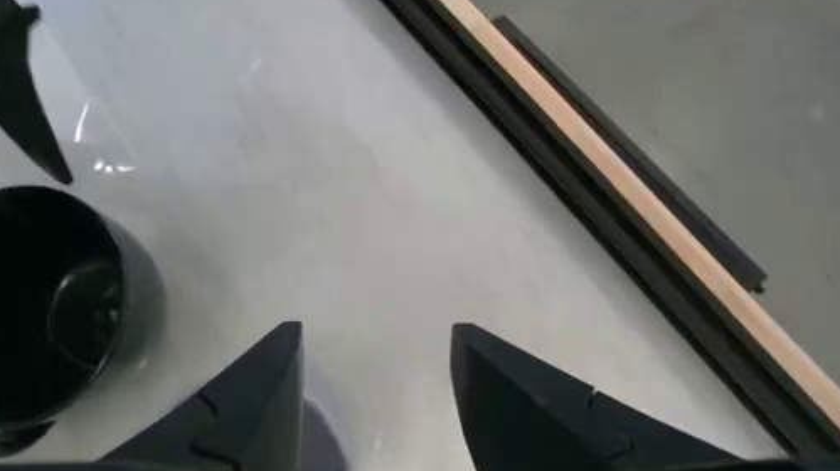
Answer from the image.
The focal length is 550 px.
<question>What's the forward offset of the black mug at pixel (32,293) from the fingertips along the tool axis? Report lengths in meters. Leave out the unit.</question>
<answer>0.185</answer>
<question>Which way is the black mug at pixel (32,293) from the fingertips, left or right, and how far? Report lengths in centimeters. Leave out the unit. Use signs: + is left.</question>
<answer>+18.5</answer>
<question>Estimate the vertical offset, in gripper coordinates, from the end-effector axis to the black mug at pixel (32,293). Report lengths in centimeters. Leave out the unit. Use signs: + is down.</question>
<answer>+7.4</answer>
